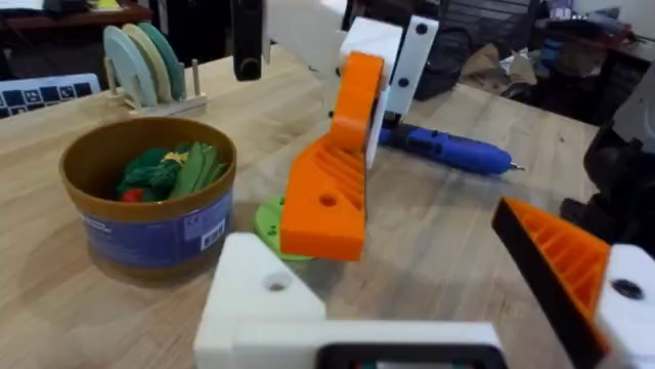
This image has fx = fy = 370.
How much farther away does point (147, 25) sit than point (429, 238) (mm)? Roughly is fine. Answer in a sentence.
Point (147, 25) is farther from the camera than point (429, 238) by 102 mm.
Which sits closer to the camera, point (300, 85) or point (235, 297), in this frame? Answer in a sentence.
Of point (300, 85) and point (235, 297), the one in front from the camera's view is point (235, 297).
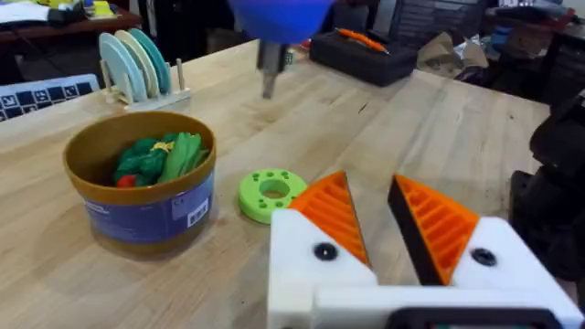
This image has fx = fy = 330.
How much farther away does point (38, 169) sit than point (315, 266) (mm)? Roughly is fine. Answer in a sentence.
Point (38, 169) is farther from the camera than point (315, 266) by 321 mm.
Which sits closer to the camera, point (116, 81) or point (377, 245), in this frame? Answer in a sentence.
Of point (116, 81) and point (377, 245), the one in front from the camera's view is point (377, 245).
